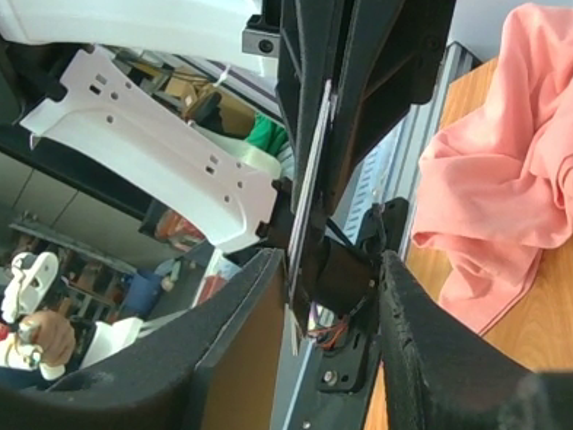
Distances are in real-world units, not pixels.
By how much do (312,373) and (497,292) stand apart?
249mm

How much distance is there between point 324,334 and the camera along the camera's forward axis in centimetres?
63.5

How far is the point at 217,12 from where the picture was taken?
33.7cm

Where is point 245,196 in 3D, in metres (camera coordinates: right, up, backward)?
(-0.032, 0.016, -0.528)

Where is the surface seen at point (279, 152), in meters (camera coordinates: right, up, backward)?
(-0.009, 0.109, -1.087)

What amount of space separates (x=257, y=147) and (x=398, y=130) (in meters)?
0.332

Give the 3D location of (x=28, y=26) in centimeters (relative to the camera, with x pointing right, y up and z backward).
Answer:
(-15.0, 11.1, -37.9)

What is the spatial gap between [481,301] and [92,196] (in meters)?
4.232

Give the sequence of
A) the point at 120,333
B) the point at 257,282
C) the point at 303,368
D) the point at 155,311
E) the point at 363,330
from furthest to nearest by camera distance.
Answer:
the point at 155,311 → the point at 120,333 → the point at 303,368 → the point at 363,330 → the point at 257,282

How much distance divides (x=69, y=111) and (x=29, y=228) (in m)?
4.263

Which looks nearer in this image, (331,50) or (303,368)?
(331,50)

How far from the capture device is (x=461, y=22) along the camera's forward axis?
67.8 centimetres

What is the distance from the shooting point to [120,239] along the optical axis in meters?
4.533

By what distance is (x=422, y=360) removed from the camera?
0.080m

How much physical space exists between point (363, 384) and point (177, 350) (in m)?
0.494

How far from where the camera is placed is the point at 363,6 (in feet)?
0.606

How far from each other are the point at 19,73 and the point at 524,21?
369 mm

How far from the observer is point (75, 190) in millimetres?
4408

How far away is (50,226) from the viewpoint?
446.2 cm

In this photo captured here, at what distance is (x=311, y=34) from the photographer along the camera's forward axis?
18.6 cm

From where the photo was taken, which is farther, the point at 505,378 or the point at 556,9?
the point at 556,9

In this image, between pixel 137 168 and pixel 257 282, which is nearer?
pixel 257 282

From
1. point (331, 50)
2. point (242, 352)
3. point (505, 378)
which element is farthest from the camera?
point (331, 50)
